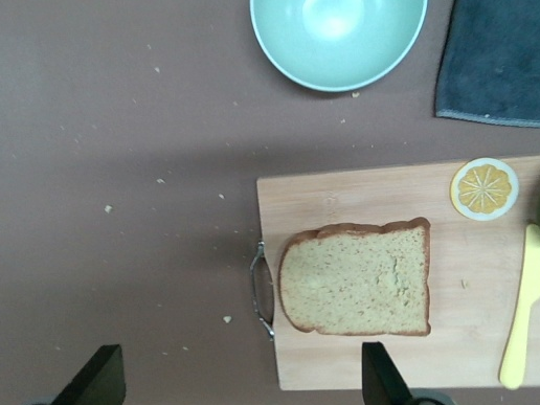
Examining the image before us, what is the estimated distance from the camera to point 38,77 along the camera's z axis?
39.8 centimetres

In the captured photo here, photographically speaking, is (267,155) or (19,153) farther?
(19,153)

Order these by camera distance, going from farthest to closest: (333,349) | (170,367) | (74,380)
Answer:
(170,367) > (333,349) > (74,380)

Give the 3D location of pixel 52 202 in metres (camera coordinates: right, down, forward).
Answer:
(-0.231, 0.000, 0.429)

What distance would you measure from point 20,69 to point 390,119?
364 mm

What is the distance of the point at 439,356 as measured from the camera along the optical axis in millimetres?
414

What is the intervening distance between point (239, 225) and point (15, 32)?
0.288 meters

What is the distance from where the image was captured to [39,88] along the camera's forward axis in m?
0.401

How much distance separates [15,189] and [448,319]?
471mm

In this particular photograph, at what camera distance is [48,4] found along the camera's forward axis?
38.0 centimetres

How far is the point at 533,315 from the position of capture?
1.285 feet

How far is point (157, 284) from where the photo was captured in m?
0.441

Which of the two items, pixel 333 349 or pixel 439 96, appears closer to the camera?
pixel 439 96

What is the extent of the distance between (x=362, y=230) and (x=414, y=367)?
0.161m

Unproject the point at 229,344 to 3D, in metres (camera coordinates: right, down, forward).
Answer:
(-0.045, 0.158, 0.450)

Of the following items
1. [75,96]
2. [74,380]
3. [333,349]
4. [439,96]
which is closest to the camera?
[74,380]

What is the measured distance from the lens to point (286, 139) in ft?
1.274

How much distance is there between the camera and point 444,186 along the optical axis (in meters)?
0.372

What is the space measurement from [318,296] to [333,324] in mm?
36

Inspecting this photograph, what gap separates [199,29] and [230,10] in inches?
1.32

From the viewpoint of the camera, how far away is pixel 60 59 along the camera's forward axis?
1.283ft

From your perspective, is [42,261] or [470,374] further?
[42,261]

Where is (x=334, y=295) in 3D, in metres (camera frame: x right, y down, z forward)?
(0.065, 0.094, 0.409)
